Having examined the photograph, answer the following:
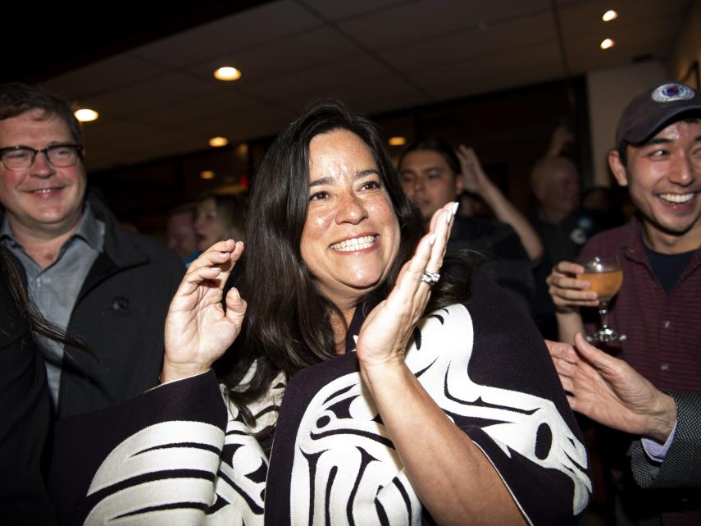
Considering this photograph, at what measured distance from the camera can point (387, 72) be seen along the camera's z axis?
16.2 ft

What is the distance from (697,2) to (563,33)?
0.96m

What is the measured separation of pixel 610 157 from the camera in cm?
198

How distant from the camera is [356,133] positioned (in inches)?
63.7

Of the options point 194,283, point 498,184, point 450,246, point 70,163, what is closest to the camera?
point 194,283

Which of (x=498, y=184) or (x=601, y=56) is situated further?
(x=498, y=184)

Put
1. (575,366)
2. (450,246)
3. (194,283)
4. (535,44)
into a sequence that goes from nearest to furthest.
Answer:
1. (194,283)
2. (575,366)
3. (450,246)
4. (535,44)

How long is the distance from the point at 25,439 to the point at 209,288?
562mm

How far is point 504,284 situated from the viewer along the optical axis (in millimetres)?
2579

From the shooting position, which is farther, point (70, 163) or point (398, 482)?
point (70, 163)

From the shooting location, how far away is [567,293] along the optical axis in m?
1.82

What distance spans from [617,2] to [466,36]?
46.6 inches

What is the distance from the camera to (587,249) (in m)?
2.07

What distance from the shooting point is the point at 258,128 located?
6.62m

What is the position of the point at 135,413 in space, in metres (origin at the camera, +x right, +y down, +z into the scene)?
(-0.54, 0.38, 1.21)

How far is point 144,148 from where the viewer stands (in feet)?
24.0

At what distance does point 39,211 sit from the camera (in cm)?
186

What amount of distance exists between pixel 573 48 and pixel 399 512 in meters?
4.93

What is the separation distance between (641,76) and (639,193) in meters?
4.41

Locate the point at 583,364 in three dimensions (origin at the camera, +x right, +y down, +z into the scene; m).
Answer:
(0.72, 0.32, 1.52)

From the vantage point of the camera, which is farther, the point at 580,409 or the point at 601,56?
the point at 601,56

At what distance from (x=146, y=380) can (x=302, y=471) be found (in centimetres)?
91

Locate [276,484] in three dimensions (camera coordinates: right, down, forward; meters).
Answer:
(-0.18, 0.53, 1.16)
